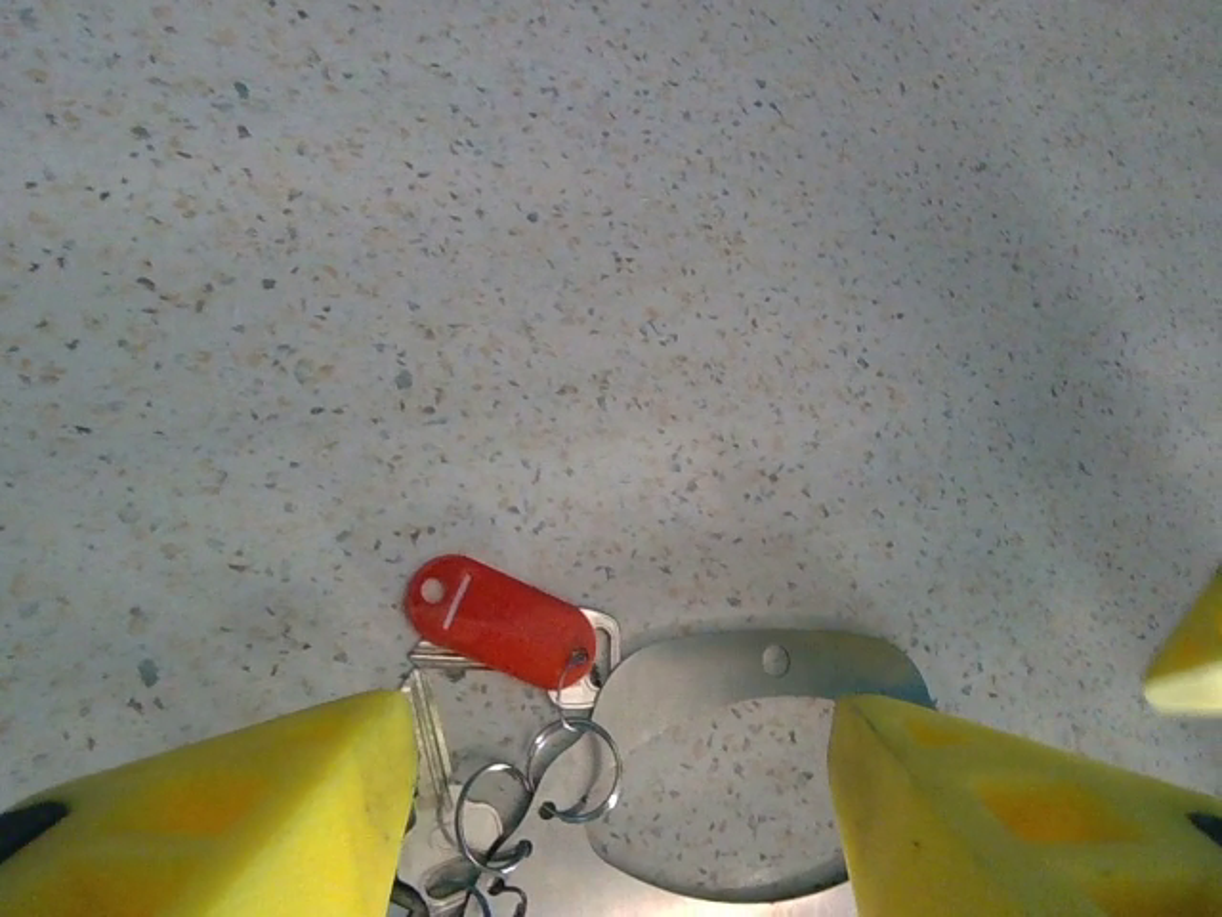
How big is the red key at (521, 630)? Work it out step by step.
Physical size ≈ 5.0 cm
Edges: (409, 582), (591, 660)
Apparent size = sqrt((591 - 409)^2 + (660 - 582)^2) = 198 px
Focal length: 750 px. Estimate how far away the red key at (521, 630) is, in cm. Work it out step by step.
Distance from the camera = focal length * physical size / apparent size = 750 * 5.0 / 198 = 18.9 cm
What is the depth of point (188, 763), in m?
0.071
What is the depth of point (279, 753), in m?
0.073
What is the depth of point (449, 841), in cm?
17.1
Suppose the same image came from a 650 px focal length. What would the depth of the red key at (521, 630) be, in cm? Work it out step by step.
Distance from the camera = focal length * physical size / apparent size = 650 * 5.0 / 198 = 16.4 cm
